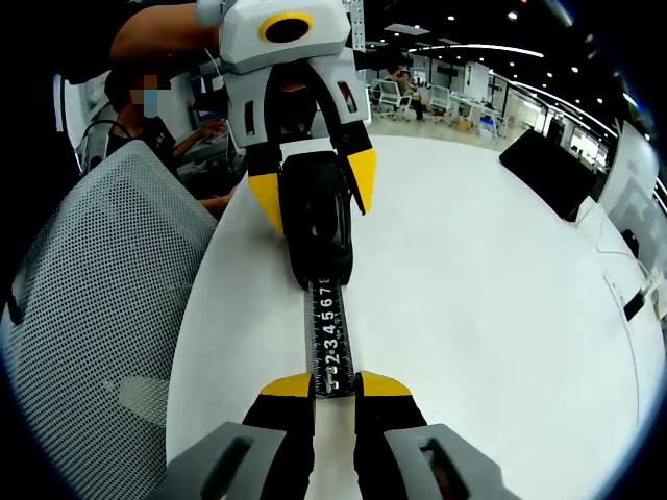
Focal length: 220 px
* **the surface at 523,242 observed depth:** 7.7 in.
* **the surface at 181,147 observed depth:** 29.4 in.
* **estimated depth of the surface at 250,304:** 6.4 in.
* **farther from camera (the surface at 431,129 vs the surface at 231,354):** The surface at 431,129.
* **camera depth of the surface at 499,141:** 103.4 in.
